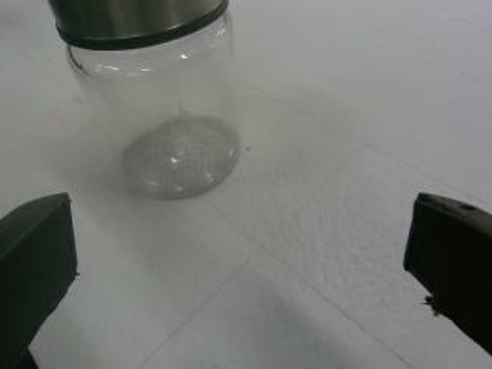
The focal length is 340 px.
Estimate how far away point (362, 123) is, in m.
0.210
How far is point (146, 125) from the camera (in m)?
0.154
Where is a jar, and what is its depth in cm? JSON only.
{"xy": [152, 76], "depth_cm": 13.2}
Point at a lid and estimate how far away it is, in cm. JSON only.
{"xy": [102, 25], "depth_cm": 11.6}
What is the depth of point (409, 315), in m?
0.139
